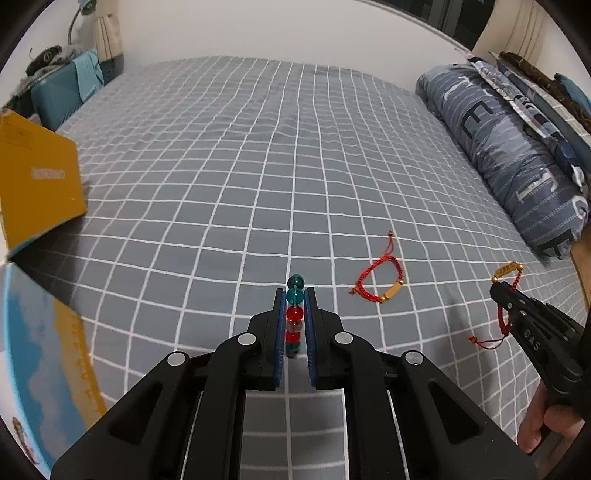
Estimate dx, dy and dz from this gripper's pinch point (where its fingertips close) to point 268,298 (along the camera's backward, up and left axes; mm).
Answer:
(-86, -20, 24)

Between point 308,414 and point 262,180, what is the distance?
0.999 feet

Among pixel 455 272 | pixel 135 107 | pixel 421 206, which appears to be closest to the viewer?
pixel 455 272

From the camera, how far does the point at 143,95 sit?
1.676ft

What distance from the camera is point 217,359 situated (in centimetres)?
6.1

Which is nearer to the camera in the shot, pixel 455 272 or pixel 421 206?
pixel 455 272

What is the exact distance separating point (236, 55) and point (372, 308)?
1.027 metres

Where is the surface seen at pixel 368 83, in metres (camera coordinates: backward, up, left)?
(-0.703, 0.628, -0.294)

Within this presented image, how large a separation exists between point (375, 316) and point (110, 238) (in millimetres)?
329

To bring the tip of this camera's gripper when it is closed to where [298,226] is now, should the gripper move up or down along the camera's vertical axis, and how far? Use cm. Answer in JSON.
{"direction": "up", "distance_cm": 5.5}

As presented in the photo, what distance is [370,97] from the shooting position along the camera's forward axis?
2.146 feet

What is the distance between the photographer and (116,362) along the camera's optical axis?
142 mm

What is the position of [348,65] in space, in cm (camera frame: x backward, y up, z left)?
(-73.6, 75.7, -23.4)

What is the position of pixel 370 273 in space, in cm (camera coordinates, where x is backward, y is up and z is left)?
(-25.3, -3.7, -9.0)

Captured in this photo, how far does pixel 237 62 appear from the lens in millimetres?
659

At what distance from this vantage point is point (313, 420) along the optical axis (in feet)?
0.486

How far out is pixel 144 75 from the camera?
57.2 centimetres

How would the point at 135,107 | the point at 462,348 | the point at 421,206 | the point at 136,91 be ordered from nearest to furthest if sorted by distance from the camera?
1. the point at 462,348
2. the point at 421,206
3. the point at 135,107
4. the point at 136,91

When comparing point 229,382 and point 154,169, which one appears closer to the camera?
point 229,382

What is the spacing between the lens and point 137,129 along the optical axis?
397 millimetres

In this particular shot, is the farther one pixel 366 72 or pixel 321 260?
pixel 366 72

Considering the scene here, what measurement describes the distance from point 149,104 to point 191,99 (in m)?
0.140

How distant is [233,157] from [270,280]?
24.1cm

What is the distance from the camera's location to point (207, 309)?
198mm

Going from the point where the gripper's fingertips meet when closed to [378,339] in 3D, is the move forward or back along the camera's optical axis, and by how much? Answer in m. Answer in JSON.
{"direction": "forward", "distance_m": 0.072}

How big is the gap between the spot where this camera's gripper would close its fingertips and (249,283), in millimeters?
104

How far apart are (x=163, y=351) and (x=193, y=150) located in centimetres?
33.7
